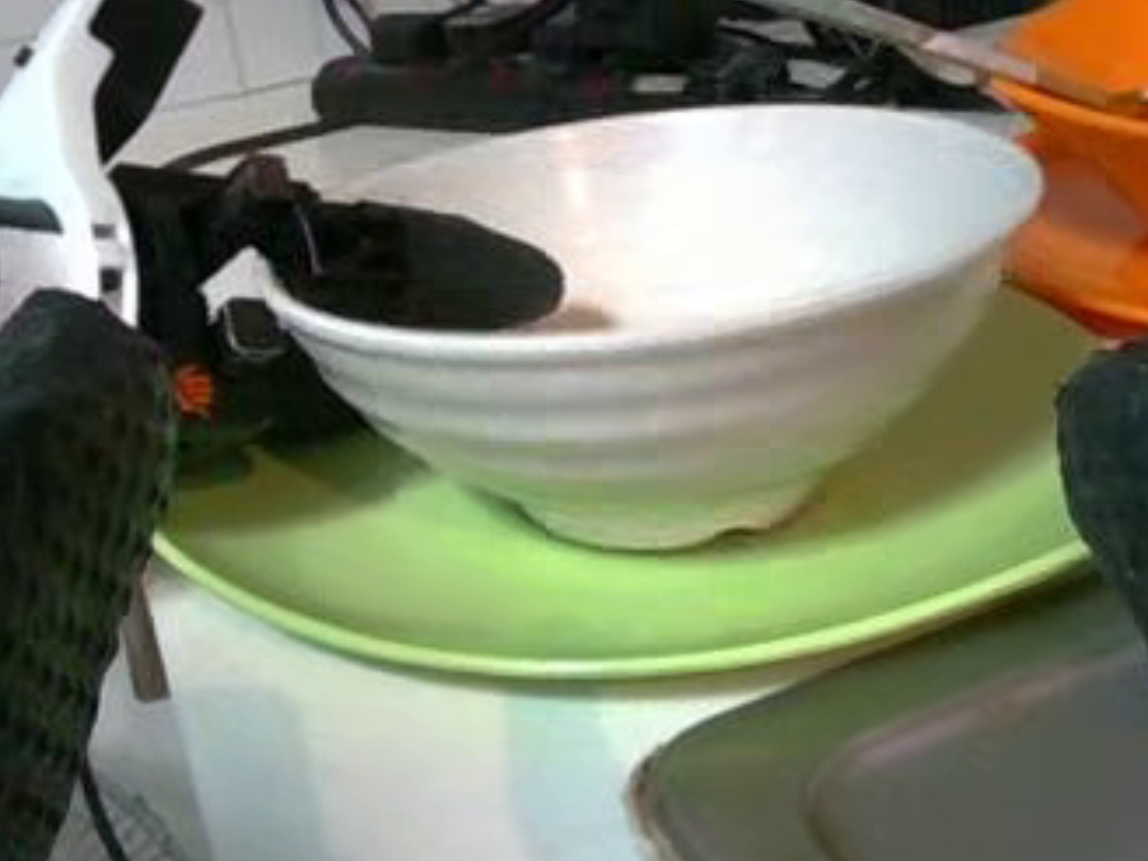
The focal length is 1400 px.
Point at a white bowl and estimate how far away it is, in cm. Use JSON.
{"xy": [775, 264], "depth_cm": 34.5}
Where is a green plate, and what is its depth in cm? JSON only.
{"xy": [348, 544], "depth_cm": 30.1}
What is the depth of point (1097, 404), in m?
0.097
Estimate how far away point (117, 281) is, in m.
0.257
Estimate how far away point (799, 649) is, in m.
0.229
